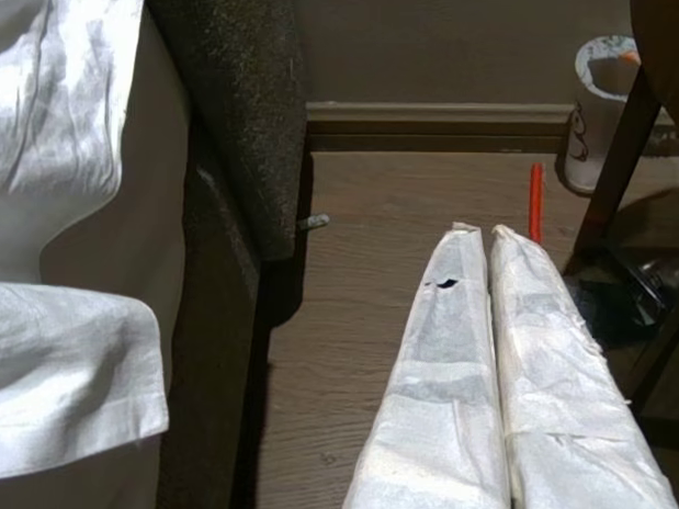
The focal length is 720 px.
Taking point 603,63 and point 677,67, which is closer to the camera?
point 677,67

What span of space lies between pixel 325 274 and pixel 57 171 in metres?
0.633

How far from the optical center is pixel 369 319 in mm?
856

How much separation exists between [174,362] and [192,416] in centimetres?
6.2

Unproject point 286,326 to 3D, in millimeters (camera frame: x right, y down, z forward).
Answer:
(-60, 88, 866)

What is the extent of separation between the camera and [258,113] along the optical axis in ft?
2.006

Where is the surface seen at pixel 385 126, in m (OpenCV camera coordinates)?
(0.066, -0.171, 0.962)

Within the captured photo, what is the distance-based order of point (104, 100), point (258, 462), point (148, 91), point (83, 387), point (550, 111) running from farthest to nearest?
1. point (550, 111)
2. point (258, 462)
3. point (148, 91)
4. point (104, 100)
5. point (83, 387)

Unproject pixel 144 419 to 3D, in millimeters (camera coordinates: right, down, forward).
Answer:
(-71, 61, 268)

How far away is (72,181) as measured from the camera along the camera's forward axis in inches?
11.16

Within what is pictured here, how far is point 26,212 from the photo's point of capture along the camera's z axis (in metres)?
0.275

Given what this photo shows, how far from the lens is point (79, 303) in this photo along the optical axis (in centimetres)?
25.4

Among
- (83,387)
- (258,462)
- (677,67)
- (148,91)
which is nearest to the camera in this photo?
(83,387)

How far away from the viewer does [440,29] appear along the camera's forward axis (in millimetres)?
816

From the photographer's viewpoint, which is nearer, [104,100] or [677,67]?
[104,100]

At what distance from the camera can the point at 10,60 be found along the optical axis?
284 millimetres

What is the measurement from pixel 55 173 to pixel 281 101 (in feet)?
1.461

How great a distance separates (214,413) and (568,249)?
0.511m

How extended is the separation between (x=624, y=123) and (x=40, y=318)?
55.9 cm

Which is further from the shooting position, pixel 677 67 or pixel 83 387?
pixel 677 67

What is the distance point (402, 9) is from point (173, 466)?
0.553m

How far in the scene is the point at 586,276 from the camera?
0.840 meters

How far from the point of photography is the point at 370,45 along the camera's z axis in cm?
85.1
